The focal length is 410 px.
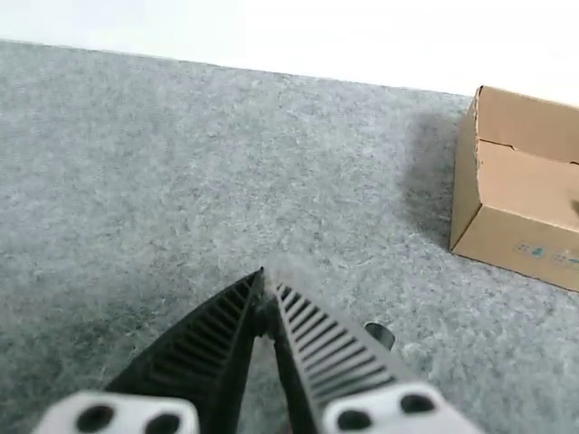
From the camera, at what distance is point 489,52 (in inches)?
15.67

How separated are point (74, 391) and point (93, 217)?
11.6 cm

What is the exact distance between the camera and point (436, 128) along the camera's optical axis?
15.00 inches

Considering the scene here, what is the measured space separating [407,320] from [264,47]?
30.0 cm

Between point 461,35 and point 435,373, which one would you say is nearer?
point 435,373

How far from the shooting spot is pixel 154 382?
0.08 metres

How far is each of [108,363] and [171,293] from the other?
4.9 centimetres

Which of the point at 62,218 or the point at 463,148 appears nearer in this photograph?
the point at 62,218

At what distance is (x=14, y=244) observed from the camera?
0.842 feet

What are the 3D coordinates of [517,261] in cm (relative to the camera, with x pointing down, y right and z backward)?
(3.0, 14.8, -26.6)

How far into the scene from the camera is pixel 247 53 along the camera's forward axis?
1.366ft

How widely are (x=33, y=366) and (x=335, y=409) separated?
7.74 inches

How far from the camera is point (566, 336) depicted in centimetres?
24.5

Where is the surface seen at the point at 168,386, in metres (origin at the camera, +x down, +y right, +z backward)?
(0.034, -0.024, -0.083)

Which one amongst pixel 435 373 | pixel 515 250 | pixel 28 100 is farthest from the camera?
pixel 28 100

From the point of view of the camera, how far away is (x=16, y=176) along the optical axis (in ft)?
0.97

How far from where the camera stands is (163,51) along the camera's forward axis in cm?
42.3

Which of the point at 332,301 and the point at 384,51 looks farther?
the point at 384,51

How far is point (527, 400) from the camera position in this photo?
218mm

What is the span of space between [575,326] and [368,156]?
18.6 centimetres

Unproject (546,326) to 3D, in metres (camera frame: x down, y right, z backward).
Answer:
(0.067, 0.157, -0.249)

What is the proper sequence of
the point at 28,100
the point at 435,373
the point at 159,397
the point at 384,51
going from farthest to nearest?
the point at 384,51, the point at 28,100, the point at 435,373, the point at 159,397
